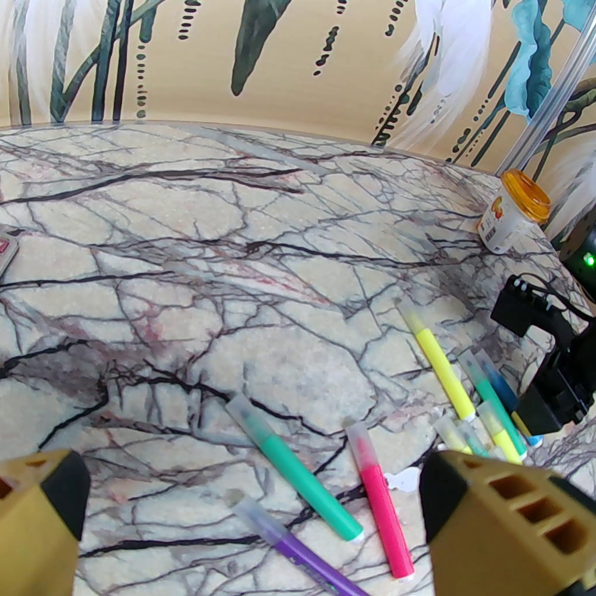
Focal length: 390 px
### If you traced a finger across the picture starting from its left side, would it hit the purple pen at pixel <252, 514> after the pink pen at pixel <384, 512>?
no

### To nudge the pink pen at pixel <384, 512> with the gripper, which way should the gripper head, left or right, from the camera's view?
right

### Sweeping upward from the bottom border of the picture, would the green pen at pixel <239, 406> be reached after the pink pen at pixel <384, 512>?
yes

